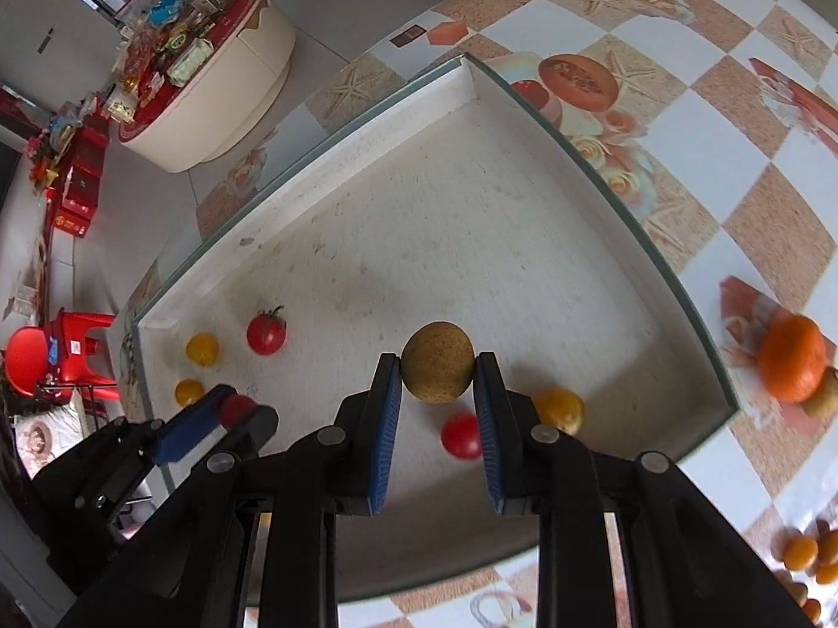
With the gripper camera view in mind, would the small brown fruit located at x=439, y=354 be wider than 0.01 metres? Yes
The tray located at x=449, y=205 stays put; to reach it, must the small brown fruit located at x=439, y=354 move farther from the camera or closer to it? Farther
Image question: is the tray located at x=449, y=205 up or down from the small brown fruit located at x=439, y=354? Up
